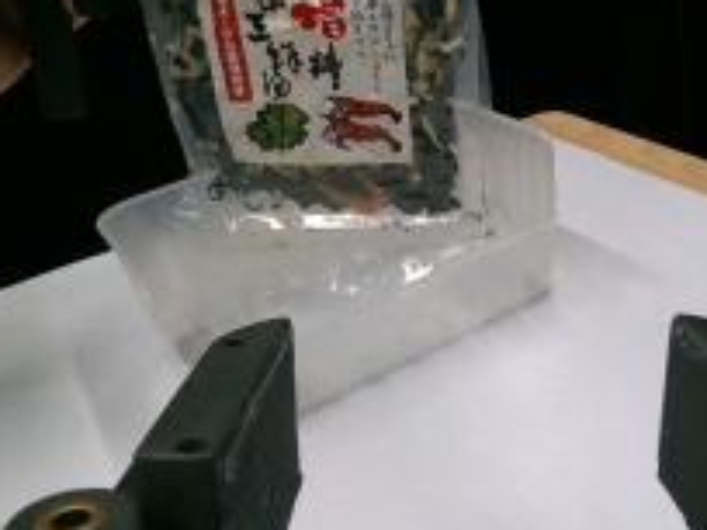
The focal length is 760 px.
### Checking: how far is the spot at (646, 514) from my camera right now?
About 29.1 cm.

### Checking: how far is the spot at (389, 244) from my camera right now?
About 44.3 cm.

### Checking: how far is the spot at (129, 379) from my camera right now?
About 45.1 cm.

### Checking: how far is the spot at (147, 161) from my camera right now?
About 127.6 cm.

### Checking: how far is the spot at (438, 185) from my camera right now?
About 40.8 cm.

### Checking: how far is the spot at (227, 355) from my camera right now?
About 9.5 cm.

